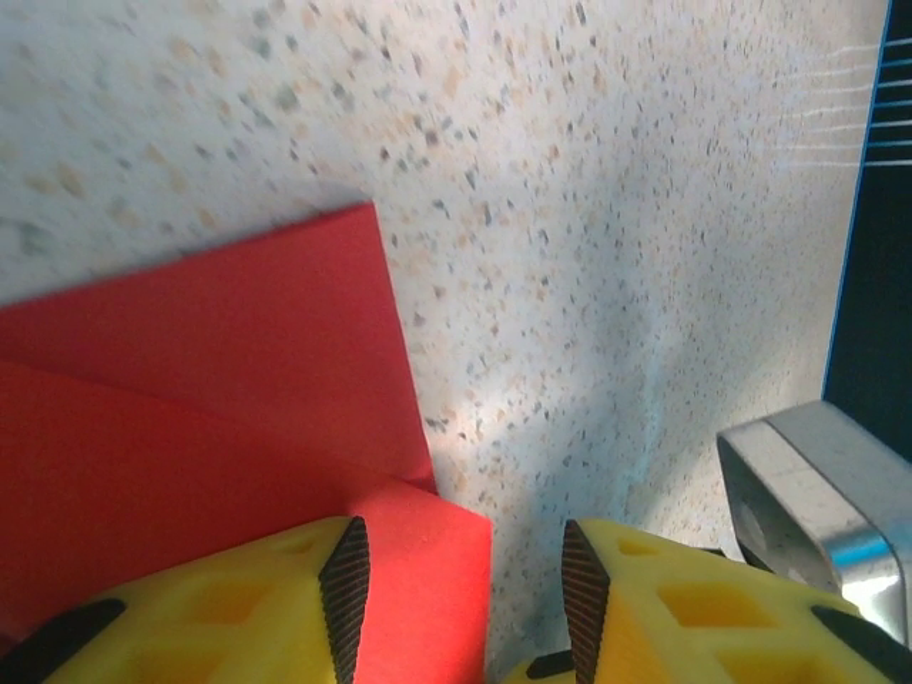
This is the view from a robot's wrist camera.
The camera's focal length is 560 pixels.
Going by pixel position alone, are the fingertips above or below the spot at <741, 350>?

Below.

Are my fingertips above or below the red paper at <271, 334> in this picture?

Below.

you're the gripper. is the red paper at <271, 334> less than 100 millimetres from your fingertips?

Yes.

